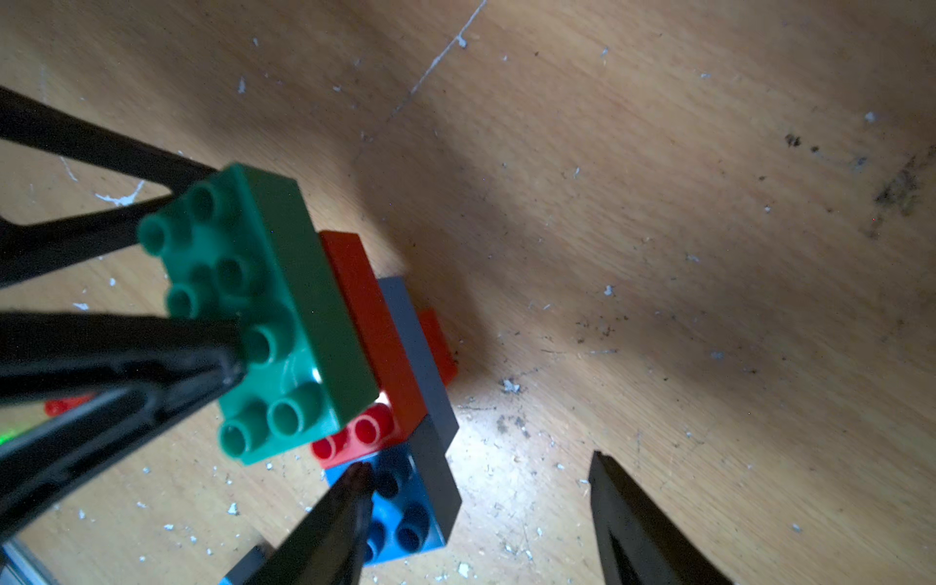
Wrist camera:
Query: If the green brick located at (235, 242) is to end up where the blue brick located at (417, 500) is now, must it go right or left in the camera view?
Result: right
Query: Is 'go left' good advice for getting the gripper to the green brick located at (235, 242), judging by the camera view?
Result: yes
